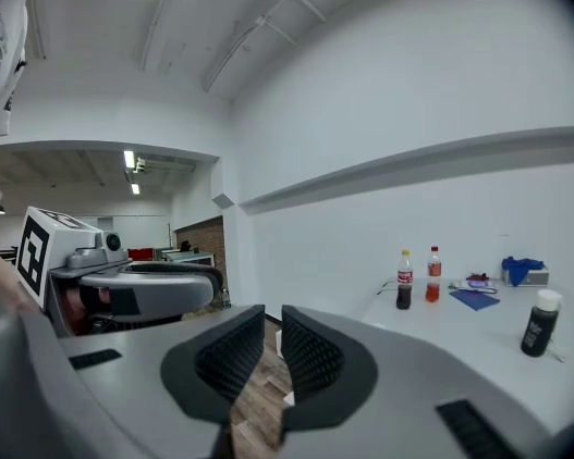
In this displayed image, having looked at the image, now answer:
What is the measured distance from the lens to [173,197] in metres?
5.37

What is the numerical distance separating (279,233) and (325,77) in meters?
1.50

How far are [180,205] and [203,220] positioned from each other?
2331 mm

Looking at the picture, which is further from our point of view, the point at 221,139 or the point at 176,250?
the point at 176,250

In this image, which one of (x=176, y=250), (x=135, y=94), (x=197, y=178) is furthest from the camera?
(x=176, y=250)

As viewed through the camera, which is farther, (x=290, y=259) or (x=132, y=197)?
(x=132, y=197)

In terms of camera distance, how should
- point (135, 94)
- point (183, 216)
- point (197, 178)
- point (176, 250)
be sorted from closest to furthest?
point (135, 94)
point (197, 178)
point (176, 250)
point (183, 216)

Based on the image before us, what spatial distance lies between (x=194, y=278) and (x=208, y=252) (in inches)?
140.49

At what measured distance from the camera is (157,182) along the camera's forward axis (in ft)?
14.90

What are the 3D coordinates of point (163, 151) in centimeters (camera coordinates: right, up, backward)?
(-148.5, 96.2, -156.9)

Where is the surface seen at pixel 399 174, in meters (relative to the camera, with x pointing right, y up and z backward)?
(0.722, 0.343, -0.933)

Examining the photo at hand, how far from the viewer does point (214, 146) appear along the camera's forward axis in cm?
188.3

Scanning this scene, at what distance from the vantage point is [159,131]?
4.613 feet

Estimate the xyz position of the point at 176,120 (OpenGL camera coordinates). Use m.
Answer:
(-1.326, 1.364, -1.531)

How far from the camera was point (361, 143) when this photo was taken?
0.95 meters

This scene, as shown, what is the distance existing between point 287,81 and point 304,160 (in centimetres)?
92.6

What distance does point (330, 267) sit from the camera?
1.33 metres

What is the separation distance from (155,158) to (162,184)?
8.590ft

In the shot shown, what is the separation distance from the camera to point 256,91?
1632 mm

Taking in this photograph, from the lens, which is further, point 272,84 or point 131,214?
point 131,214

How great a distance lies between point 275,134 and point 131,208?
6129mm

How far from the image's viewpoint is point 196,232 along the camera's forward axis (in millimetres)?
3831

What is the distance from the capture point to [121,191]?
4.09 m
